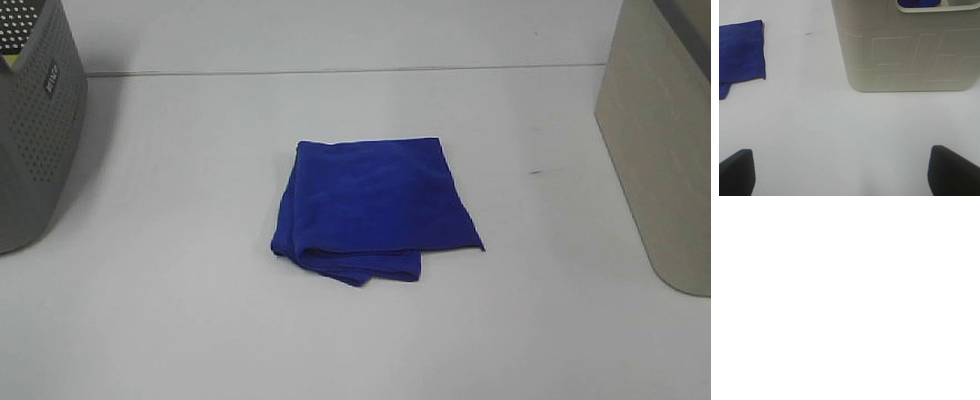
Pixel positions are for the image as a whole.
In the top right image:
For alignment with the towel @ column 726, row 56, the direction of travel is left.
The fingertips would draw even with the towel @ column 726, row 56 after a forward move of 37.3 cm.
